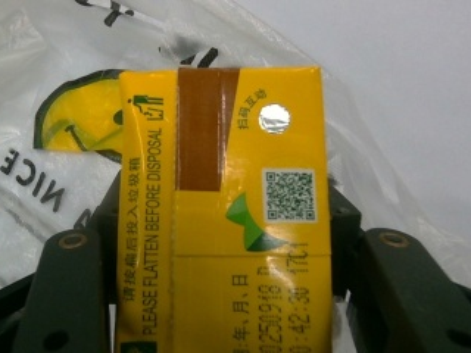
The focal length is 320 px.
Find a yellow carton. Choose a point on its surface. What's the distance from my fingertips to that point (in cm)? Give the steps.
Where the fingertips would meet: pixel (221, 194), depth ≈ 11.2 cm
Yellow carton: pixel (224, 214), depth ≈ 7.2 cm
Forward = object depth - fingertip depth = 7.2 - 11.2 = -4.0 cm
Right of the fingertips ≈ -0.3 cm
Down from the fingertips ≈ 0.2 cm
Total distance = √(forward² + right² + down²) = √((-4.0)² + (-0.3)² + 0.2²) = 4.0 cm
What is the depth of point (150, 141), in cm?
7.5
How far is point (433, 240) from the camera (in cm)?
16.0
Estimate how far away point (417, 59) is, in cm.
18.5
